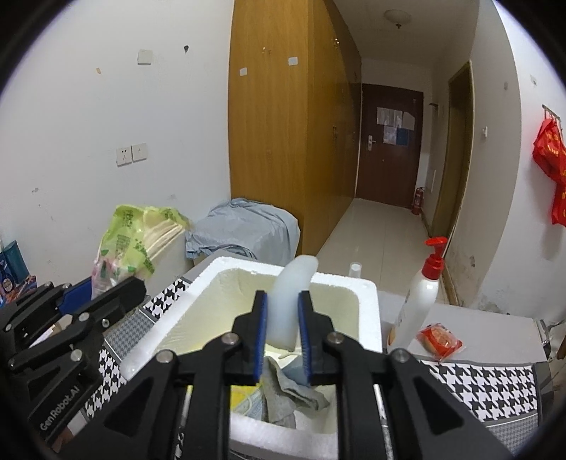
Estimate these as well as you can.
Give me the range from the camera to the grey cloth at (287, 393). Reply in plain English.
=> Relative to the camera, the grey cloth at (287, 393) sits at a depth of 0.19 metres.
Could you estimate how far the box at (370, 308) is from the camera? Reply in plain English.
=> Relative to the camera, the box at (370, 308) sits at a depth of 0.17 metres.
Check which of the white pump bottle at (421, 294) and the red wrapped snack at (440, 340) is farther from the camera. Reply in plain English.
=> In this photo, of the white pump bottle at (421, 294) and the red wrapped snack at (440, 340), the more distant one is the red wrapped snack.
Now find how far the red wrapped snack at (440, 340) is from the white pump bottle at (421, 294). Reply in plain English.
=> From the white pump bottle at (421, 294) to the red wrapped snack at (440, 340) it is 0.14 metres.
